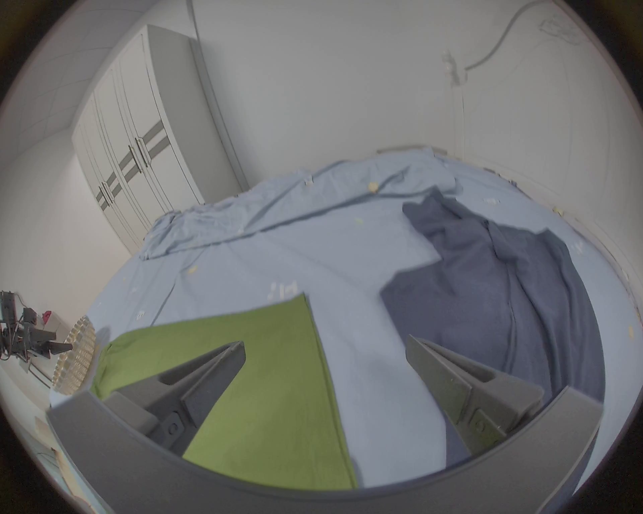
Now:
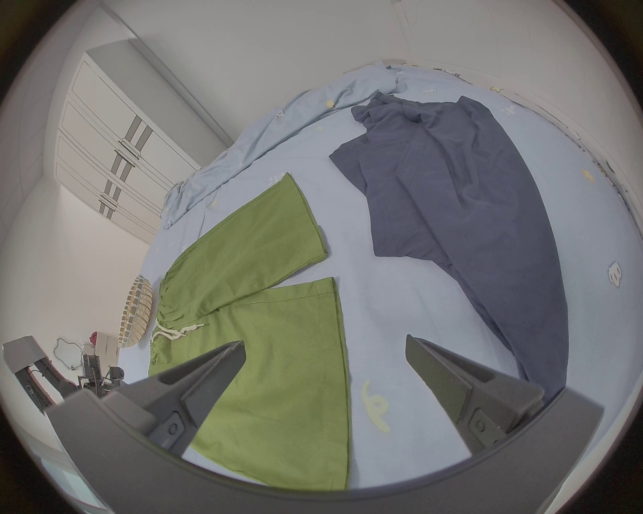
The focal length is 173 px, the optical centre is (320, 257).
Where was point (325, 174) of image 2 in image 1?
[370, 333]
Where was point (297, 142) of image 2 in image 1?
[323, 230]
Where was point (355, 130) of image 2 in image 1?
[415, 246]
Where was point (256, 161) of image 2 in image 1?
[260, 234]
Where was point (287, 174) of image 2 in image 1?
[303, 295]
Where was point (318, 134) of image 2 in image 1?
[355, 230]
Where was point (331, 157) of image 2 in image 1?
[383, 295]
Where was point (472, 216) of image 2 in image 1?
out of view
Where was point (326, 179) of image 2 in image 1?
[372, 349]
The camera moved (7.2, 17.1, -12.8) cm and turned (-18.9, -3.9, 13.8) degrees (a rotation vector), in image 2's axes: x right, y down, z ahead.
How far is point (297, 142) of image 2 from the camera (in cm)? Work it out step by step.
Match in image 1: (323, 230)
Lens distortion: too large to triangulate
Estimated depth ≈ 46.8 cm
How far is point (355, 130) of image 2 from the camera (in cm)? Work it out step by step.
Match in image 1: (415, 246)
Lens distortion: too large to triangulate
Estimated depth ≈ 36.6 cm
